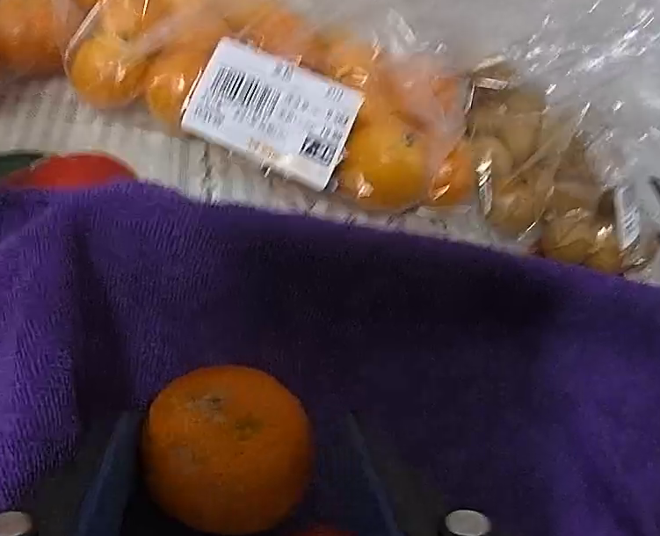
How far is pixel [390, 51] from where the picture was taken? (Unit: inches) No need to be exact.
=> 8 in
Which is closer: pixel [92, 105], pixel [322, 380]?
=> Pixel [322, 380]
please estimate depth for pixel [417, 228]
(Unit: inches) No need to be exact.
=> 8 in
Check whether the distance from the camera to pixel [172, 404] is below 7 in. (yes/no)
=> Yes
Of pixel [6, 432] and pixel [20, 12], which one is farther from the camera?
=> Pixel [20, 12]
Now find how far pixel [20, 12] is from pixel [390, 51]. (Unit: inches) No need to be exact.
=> 6 in
